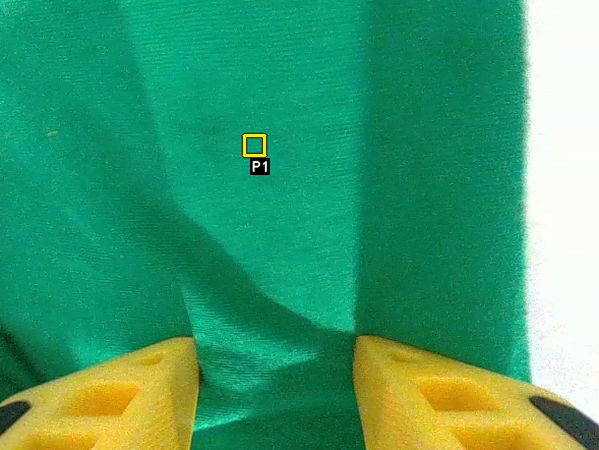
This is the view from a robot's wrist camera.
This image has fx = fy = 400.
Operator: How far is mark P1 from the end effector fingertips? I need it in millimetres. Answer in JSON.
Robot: {"answer_mm": 49}
